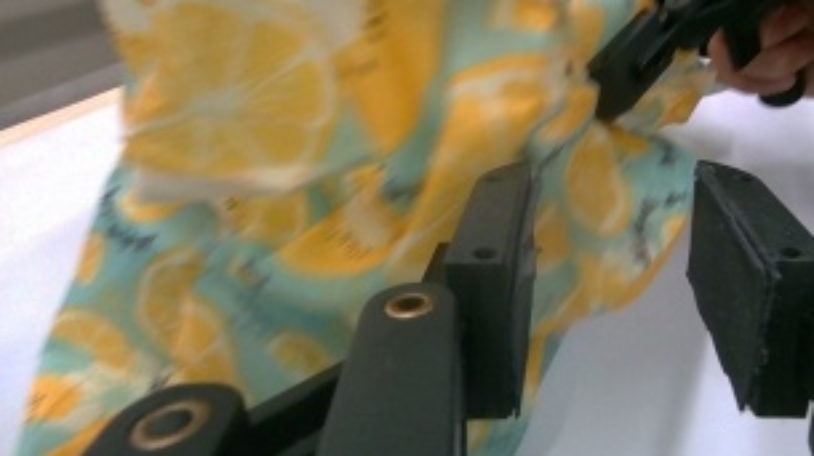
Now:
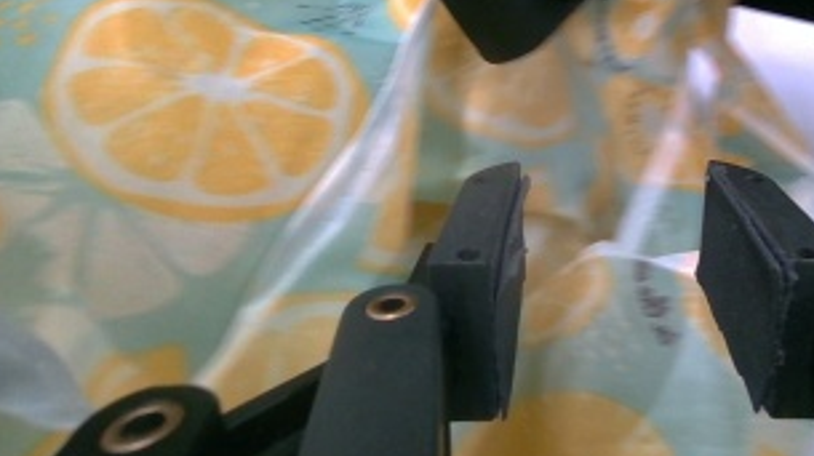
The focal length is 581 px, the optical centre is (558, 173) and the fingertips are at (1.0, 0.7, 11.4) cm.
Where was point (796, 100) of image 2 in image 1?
[794, 142]
